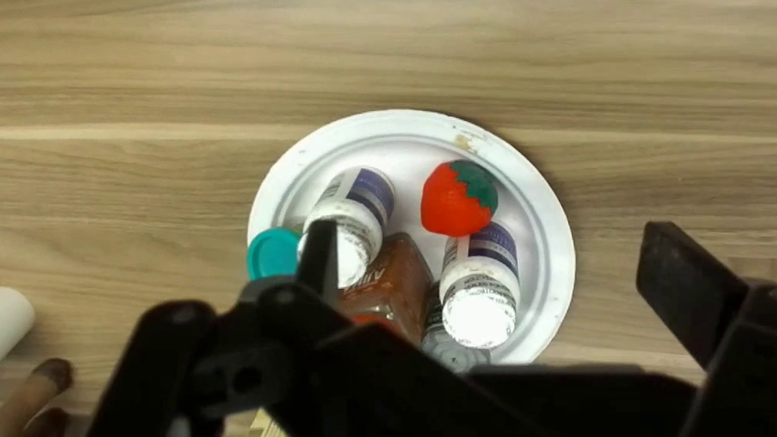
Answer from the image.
[INFO] the toy strawberry aperture needed (m): 0.047
[INFO] Euclidean the round white plate near (400, 141)–the toy strawberry near (459, 206) (m): 0.065
[INFO] the round white plate camera range (m): 0.376
